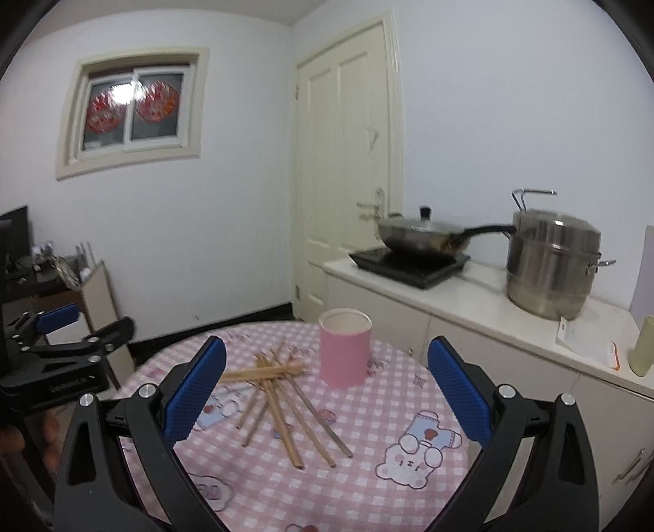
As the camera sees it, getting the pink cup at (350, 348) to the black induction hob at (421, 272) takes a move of 21.0 centimetres to the right, 10.4 centimetres up and 26.9 centimetres forward.
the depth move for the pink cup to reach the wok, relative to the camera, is farther
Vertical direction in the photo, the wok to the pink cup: down.
